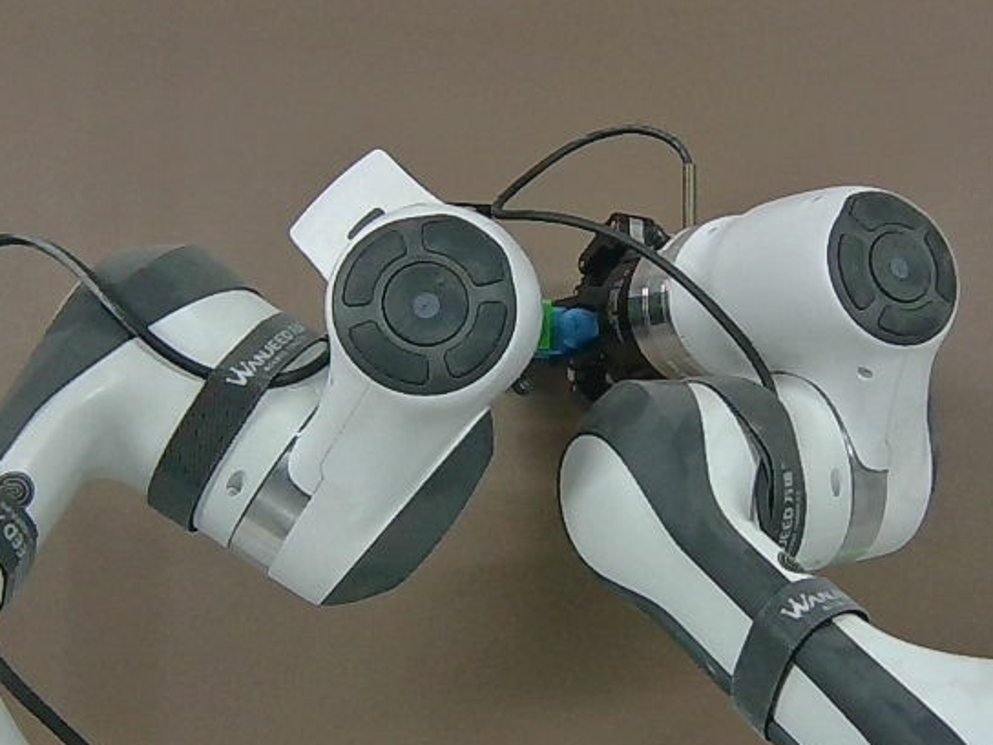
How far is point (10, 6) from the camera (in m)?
0.884
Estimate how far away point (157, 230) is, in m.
0.874
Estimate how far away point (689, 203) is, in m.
0.879
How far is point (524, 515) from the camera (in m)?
0.848
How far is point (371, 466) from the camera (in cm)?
48.7
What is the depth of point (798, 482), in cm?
54.4
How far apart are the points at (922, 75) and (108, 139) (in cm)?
57.5
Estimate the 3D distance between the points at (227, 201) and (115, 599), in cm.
28.3
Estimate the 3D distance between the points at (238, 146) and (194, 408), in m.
0.445
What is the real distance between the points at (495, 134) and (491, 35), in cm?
7.1
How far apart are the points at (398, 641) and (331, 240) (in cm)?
33.6
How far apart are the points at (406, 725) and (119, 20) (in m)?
0.533
